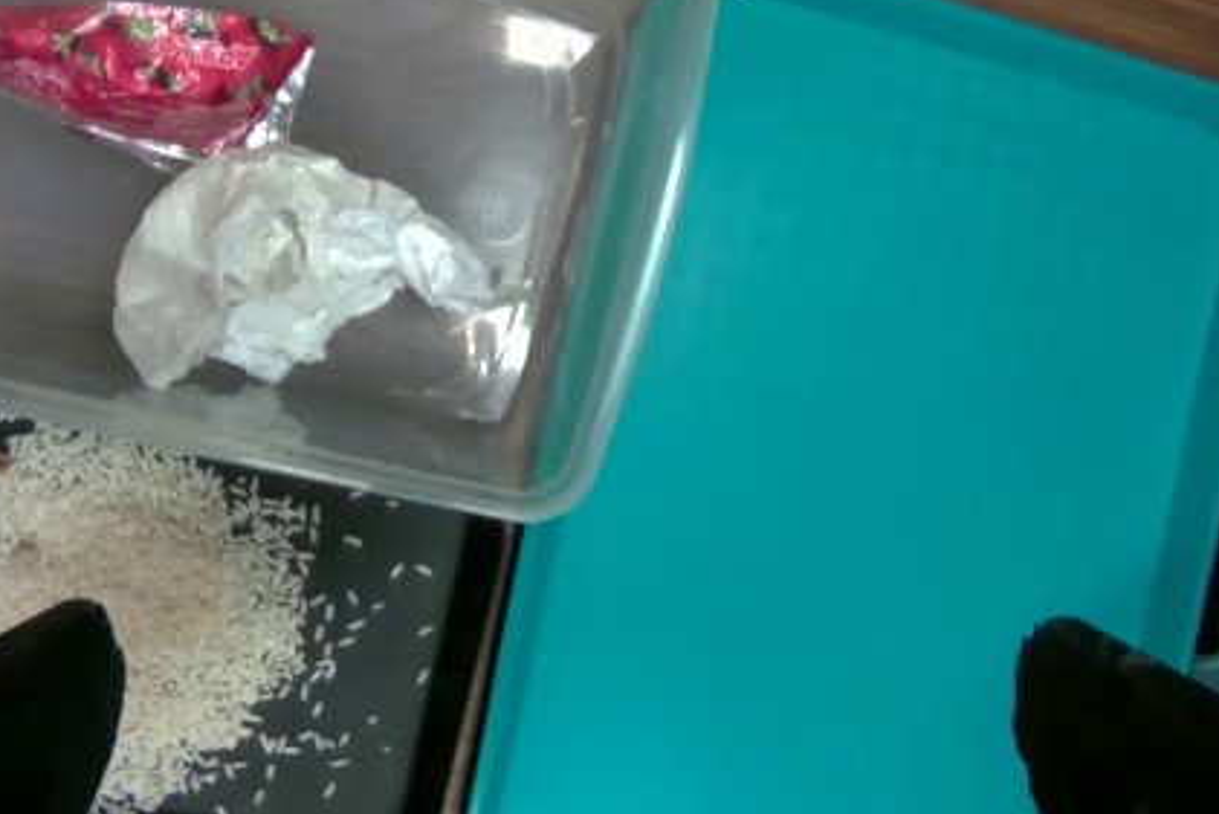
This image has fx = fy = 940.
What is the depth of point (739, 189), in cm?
38.5
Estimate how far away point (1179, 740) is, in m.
0.07
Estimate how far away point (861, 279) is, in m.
0.40
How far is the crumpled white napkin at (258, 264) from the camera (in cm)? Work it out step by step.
Physical size ≈ 10.8 cm
Opposite edges: (113, 310), (428, 212)
Size in pixels = sqrt((428 - 113)^2 + (310 - 212)^2) = 330 px
Distance = focal length * physical size / size in pixels = 940 * 10.8 / 330 = 30.8 cm
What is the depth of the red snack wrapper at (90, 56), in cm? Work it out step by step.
Physical size ≈ 4.2 cm
Opposite edges: (81, 128), (97, 4)
Size in pixels = sqrt((97 - 81)^2 + (128 - 4)^2) = 125 px
Distance = focal length * physical size / size in pixels = 940 * 4.2 / 125 = 31.6 cm
